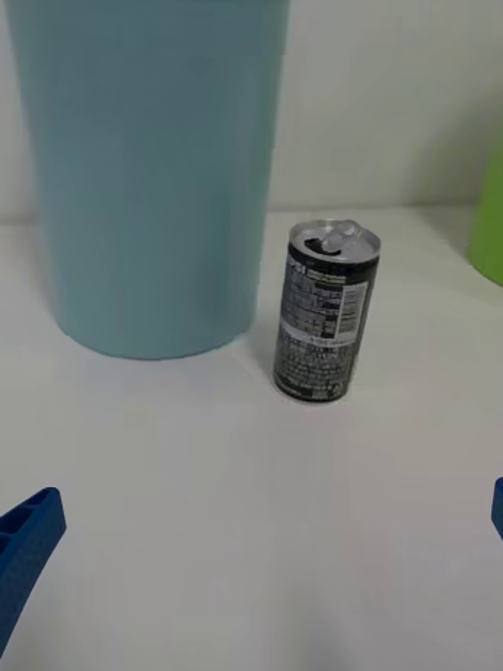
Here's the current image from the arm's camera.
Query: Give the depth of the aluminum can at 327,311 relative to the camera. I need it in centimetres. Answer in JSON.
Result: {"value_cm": 31.7}
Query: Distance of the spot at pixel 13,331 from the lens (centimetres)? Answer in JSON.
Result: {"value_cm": 40.5}
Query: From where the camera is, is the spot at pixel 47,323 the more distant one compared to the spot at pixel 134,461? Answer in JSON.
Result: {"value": true}
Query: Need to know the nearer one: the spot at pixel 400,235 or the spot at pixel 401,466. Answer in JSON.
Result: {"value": "spot at pixel 401,466"}
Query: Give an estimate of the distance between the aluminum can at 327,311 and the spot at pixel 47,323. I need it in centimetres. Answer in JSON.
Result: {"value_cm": 21.3}
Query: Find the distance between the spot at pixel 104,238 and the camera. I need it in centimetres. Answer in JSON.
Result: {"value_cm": 33.6}
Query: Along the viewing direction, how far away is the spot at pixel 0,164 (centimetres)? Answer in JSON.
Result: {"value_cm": 51.2}
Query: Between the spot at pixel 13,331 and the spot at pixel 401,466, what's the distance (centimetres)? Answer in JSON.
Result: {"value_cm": 27.4}
